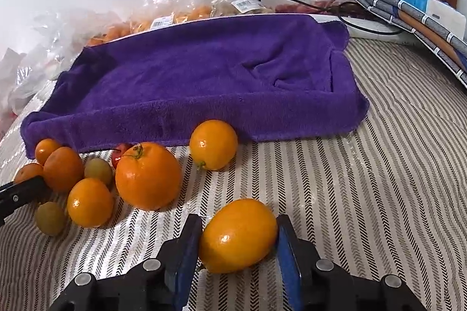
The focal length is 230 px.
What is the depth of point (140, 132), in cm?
17.1
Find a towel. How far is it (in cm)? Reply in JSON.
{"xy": [215, 71], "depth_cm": 23.9}
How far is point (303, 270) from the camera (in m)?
0.073
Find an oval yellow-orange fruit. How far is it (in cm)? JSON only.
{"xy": [237, 239], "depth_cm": 9.8}
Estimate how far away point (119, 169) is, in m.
0.128
